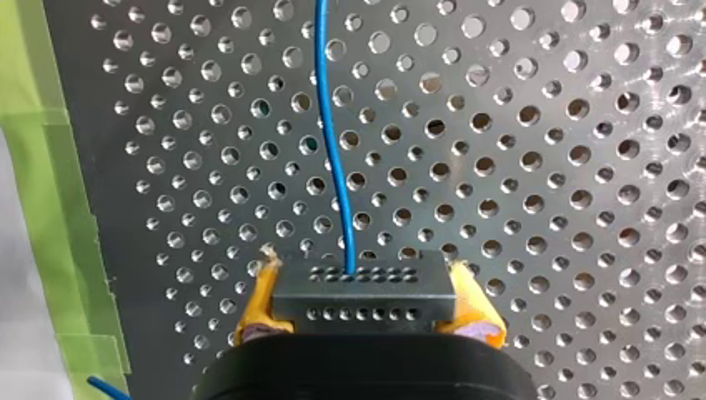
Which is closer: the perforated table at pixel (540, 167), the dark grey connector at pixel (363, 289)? dark grey connector
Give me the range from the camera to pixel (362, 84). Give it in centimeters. 22.7
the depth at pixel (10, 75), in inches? 9.9
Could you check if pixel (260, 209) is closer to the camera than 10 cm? No
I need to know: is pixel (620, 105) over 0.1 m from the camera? Yes
